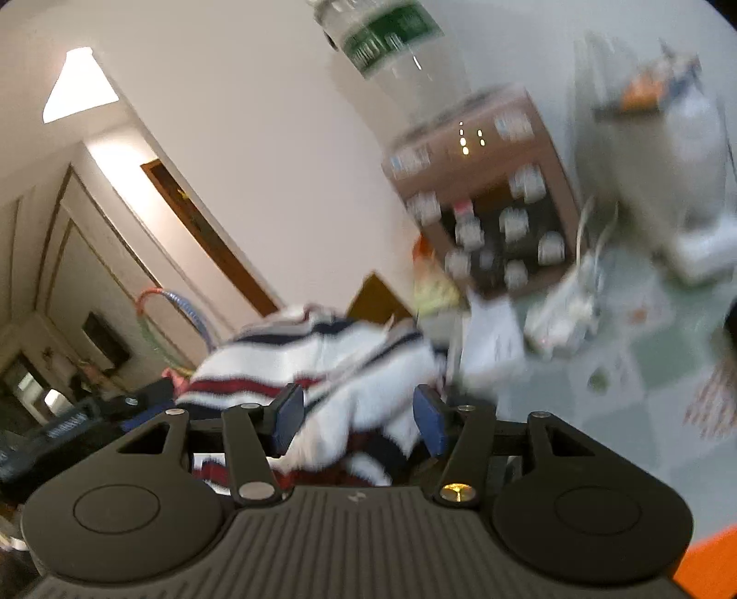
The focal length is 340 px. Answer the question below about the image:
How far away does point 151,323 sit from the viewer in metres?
2.620

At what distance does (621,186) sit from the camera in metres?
0.468

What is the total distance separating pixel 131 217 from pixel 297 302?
187.2cm

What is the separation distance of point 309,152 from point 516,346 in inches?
23.51

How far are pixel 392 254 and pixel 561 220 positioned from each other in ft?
1.418

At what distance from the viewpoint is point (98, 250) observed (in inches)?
89.90

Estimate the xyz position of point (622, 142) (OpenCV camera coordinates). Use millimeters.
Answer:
(415, -262, 370)

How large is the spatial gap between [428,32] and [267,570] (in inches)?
23.77

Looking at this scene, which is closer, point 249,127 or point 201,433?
point 201,433

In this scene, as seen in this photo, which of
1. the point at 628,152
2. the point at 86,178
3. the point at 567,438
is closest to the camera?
the point at 567,438

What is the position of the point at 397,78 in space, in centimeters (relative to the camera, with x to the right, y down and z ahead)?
(6.3, -37.5, 46.6)

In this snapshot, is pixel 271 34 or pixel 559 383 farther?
pixel 271 34

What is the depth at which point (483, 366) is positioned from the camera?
45.1cm

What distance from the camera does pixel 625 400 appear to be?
32.1cm

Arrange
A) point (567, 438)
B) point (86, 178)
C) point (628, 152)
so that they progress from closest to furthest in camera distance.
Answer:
point (567, 438)
point (628, 152)
point (86, 178)

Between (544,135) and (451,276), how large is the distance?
0.960 feet

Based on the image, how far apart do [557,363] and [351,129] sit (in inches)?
23.83

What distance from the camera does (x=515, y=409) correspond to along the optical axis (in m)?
0.429

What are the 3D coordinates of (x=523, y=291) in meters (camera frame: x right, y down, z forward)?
(0.298, -0.031, 0.572)

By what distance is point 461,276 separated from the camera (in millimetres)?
583

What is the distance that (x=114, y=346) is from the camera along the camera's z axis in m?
2.930

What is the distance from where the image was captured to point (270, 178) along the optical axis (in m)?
0.785
